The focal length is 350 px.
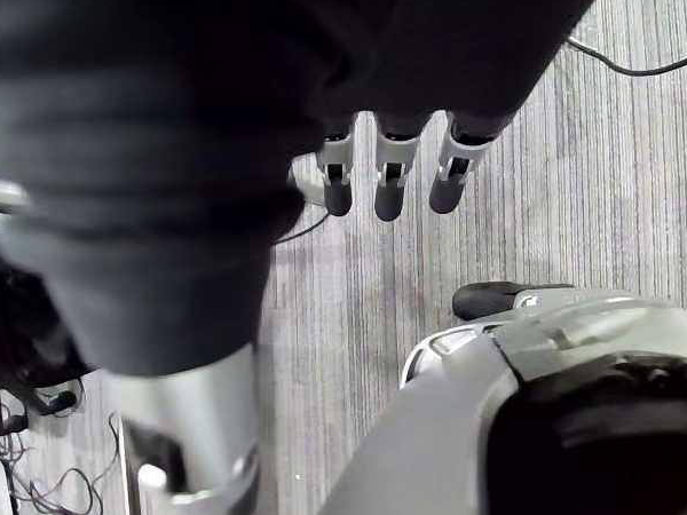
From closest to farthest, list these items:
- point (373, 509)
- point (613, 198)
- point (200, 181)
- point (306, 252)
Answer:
point (200, 181), point (373, 509), point (613, 198), point (306, 252)

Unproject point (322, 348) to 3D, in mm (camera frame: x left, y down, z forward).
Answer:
(41, 176, 660)

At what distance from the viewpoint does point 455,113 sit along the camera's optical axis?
8.6cm

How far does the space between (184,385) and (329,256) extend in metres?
0.59

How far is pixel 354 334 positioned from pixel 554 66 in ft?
1.75

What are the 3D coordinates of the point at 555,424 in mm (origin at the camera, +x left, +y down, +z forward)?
(-81, 64, 133)

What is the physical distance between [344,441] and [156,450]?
2.117 feet

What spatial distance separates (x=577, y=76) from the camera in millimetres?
525

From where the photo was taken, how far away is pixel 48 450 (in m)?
0.94

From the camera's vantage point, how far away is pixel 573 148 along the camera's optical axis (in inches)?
20.75

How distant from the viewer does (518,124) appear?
0.55 metres

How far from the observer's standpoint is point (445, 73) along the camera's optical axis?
0.07 m

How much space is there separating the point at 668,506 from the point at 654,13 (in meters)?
0.65

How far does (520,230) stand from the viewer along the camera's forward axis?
1.806 ft

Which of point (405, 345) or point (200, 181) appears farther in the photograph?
point (405, 345)

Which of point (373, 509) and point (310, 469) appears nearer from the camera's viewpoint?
point (373, 509)

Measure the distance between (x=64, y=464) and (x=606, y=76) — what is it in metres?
1.48

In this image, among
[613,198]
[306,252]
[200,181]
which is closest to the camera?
[200,181]

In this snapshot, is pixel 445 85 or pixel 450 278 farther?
pixel 450 278

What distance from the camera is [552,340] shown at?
0.559 ft

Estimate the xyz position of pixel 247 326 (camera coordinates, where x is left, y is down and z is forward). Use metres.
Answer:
(0.020, 0.015, 0.072)

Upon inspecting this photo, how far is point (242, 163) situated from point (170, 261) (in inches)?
0.81

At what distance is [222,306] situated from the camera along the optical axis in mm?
66
